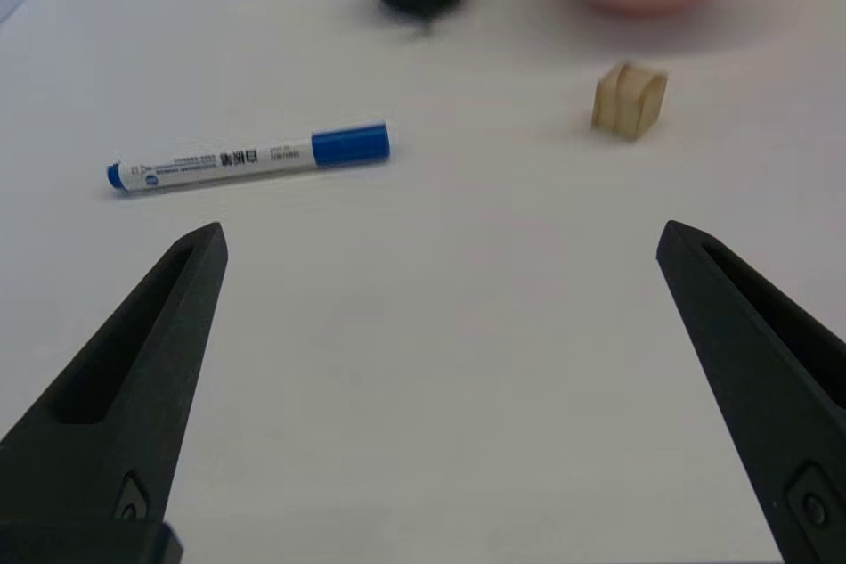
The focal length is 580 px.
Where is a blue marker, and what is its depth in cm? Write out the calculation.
Pixel: (348, 145)
Edge pixels: (110, 182), (388, 141)
Apparent size = sqrt((388 - 110)**2 + (182 - 141)**2) = 281 px
Actual size ~ 14.4 cm
Distance = focal length * actual size / apparent size = 580 * 14.4 / 281 = 29.7 cm
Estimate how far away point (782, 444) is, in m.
0.081
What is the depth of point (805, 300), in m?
0.208
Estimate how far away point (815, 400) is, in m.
0.075
